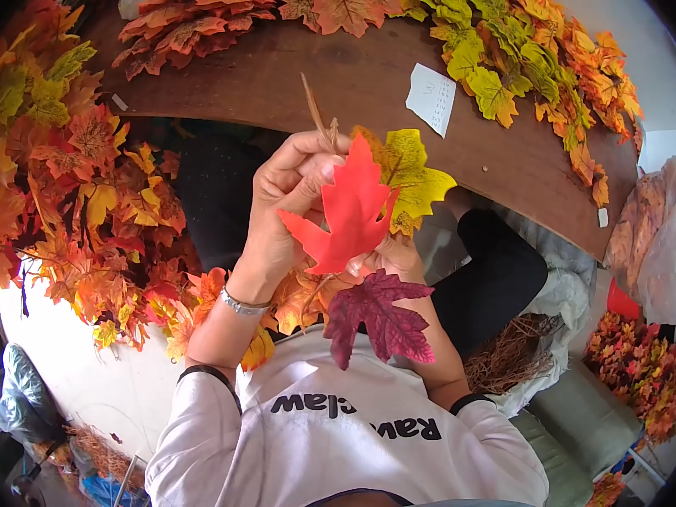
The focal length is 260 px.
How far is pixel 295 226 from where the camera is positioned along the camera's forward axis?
17.0 centimetres

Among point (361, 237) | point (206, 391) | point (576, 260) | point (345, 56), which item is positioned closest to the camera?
point (361, 237)

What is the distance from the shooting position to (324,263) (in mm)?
182

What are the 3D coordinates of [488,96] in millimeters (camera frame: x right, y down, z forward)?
(226, -234, 289)

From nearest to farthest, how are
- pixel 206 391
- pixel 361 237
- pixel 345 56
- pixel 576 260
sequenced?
pixel 361 237 < pixel 206 391 < pixel 345 56 < pixel 576 260

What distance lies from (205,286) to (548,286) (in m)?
0.769

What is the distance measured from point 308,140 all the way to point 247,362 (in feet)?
1.090

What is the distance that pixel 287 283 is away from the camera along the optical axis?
274 millimetres

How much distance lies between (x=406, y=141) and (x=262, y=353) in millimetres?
338

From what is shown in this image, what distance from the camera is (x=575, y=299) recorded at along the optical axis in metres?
0.484

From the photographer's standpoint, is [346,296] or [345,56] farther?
[345,56]

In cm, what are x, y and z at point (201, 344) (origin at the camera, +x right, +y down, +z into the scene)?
(-16.6, 11.0, 27.2)

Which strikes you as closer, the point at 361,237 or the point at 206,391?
the point at 361,237

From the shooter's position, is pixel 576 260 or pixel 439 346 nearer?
pixel 439 346

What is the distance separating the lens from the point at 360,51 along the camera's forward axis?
0.888 feet

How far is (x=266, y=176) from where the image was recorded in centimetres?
18.4

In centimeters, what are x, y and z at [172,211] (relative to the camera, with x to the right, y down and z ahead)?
(-26.6, -6.8, 35.6)

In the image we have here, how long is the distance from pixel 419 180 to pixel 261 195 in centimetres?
12.6

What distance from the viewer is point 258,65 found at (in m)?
0.260

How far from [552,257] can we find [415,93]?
23.60 inches

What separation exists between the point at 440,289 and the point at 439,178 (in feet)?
1.050

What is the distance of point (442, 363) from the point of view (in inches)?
12.91

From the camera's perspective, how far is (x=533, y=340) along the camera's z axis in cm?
73.9
